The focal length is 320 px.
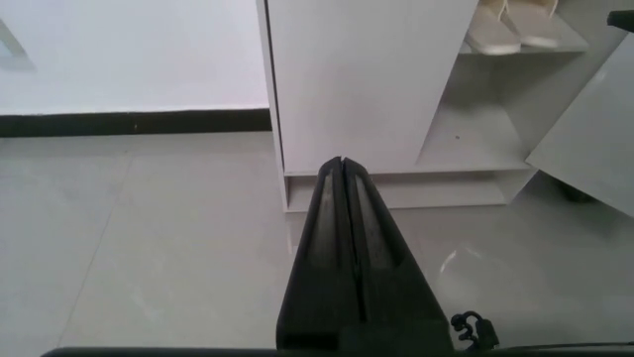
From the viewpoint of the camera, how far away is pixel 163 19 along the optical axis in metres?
0.606

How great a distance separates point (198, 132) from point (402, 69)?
555mm

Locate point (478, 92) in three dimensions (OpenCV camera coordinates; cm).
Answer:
(35.8, -19.7, 69.5)

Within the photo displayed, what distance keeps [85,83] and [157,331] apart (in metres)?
0.543

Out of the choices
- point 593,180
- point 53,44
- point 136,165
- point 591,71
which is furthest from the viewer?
point 136,165

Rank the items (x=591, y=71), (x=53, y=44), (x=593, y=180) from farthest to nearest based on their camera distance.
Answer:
(x=53, y=44)
(x=593, y=180)
(x=591, y=71)

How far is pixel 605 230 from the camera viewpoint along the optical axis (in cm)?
67.6

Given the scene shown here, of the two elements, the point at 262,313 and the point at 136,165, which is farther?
the point at 136,165

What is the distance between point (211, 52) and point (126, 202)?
366 millimetres

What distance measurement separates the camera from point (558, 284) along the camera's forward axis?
0.605 m

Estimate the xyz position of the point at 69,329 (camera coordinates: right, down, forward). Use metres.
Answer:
(-0.414, 0.248, 0.544)

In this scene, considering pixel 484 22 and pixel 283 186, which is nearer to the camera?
pixel 484 22

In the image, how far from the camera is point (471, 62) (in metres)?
0.731

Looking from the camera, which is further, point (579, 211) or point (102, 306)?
point (579, 211)

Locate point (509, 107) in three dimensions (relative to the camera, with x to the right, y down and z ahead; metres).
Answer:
(0.397, -0.154, 0.648)

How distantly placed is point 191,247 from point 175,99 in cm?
34.3

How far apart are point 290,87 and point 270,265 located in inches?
13.51

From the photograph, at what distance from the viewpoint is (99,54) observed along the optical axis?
648 mm

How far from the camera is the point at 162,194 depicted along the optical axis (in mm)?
703

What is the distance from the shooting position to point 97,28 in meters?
0.611

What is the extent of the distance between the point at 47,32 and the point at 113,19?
0.441ft

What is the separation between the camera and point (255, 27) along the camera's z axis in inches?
24.53

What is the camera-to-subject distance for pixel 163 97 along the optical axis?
732 mm
